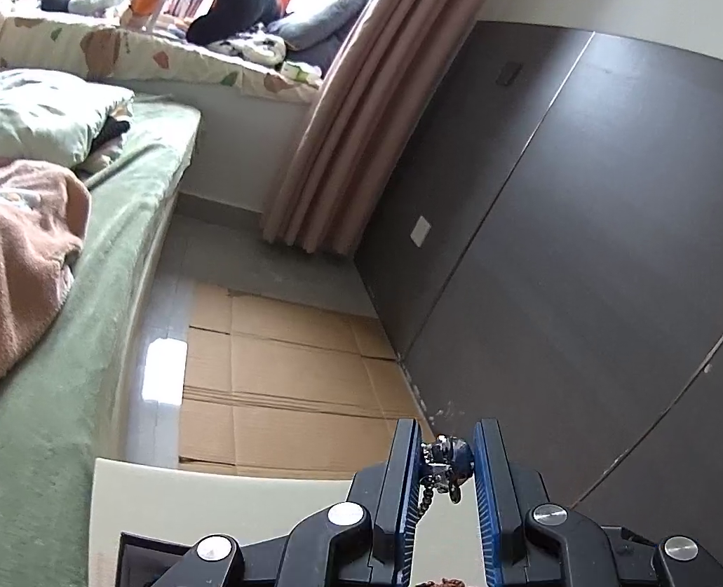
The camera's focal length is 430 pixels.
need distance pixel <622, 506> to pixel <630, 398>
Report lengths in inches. I get 8.1 inches.
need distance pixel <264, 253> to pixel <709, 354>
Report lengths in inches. I get 58.9 inches.
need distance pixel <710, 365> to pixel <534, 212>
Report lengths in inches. I get 22.9 inches.
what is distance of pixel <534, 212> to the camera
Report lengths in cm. The depth is 99.0 centimeters.
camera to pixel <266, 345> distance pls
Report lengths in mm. Roughly 1229 millimeters from the viewpoint.
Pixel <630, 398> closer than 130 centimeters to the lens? yep
